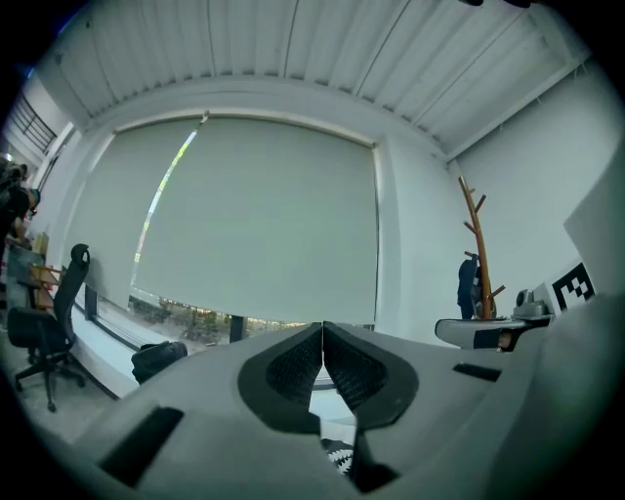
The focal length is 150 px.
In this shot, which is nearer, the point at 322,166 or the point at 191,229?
the point at 191,229

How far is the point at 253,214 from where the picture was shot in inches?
33.05

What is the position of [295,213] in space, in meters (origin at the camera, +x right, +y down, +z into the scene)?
(-0.127, -0.232, 0.902)

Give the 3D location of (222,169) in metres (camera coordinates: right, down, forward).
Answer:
(-0.641, -0.556, 0.837)

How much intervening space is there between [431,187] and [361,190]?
65.0 centimetres

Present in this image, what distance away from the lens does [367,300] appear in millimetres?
918

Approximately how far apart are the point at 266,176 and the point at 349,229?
664mm

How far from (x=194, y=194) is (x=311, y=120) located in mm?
1089

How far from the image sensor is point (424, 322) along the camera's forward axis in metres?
0.768

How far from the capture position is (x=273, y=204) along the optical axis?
87.9 centimetres

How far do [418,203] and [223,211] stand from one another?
1336 millimetres

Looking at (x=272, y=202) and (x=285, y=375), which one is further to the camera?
(x=272, y=202)

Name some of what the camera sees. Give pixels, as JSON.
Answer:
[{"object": "cloth", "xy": [336, 455]}]

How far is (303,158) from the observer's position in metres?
0.989

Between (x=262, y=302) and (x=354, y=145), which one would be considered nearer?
(x=262, y=302)

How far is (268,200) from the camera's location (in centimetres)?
87.4

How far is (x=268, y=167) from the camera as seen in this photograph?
2.997 feet

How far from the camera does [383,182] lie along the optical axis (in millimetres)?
1055
